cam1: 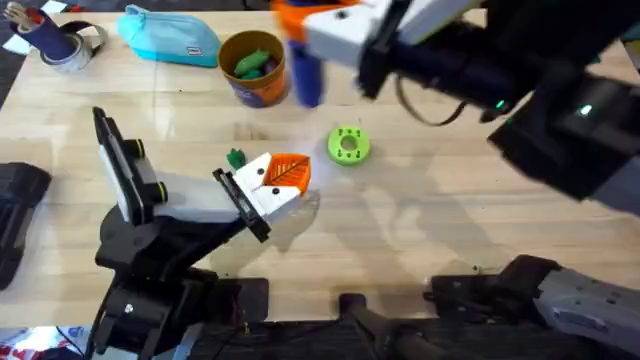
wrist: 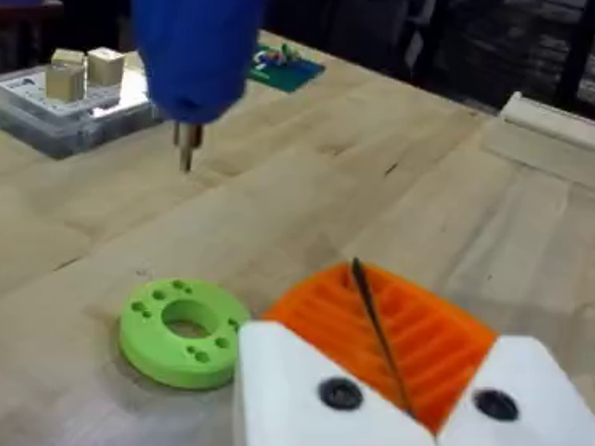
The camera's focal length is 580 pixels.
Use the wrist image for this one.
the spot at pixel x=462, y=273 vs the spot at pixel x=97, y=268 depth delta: 4.9 in
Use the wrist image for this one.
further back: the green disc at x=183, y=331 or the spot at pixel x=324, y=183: The spot at pixel x=324, y=183
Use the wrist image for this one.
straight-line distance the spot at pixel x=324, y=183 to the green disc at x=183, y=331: 11.4 in
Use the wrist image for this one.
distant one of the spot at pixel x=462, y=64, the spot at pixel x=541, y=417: The spot at pixel x=462, y=64
